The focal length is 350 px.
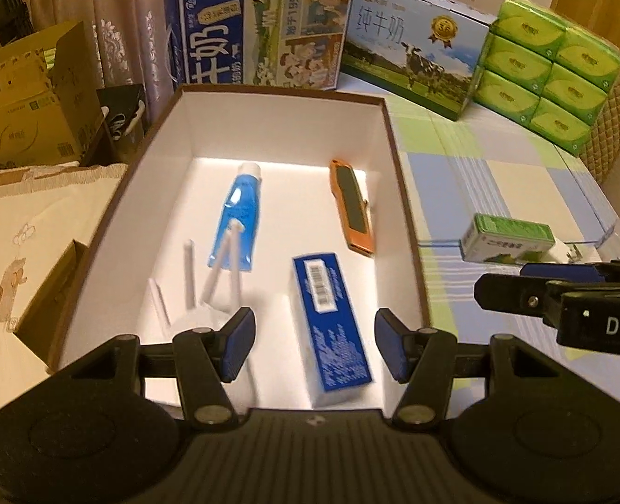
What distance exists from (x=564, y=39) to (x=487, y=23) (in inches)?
7.47

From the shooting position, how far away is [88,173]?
79.4 centimetres

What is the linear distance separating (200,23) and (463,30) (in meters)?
0.401

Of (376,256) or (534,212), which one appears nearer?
(376,256)

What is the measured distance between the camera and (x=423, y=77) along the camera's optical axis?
541 mm

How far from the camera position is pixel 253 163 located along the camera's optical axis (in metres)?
0.414

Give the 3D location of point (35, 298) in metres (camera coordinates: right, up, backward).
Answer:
(-0.463, -0.088, -0.448)

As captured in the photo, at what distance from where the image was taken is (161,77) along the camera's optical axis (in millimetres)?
1362

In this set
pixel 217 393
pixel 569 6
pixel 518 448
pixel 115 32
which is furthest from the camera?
pixel 115 32

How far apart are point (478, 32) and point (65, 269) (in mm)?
808

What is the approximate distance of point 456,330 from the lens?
33.8 centimetres

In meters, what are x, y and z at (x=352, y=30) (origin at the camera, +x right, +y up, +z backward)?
(0.078, 0.413, -0.551)

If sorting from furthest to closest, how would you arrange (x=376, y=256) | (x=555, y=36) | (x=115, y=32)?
(x=115, y=32)
(x=555, y=36)
(x=376, y=256)

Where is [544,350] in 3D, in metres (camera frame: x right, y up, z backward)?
(0.269, -0.119, -0.322)

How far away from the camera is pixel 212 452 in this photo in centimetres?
5.2

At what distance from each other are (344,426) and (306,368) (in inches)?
9.23

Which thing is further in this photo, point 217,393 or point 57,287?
point 57,287

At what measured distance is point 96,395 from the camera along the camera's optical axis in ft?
0.198

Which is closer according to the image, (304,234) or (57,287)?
(304,234)

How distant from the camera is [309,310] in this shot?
267 mm

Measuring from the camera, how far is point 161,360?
91 mm

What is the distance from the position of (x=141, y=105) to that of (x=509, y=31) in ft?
4.821

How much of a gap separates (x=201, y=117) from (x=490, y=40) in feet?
1.642
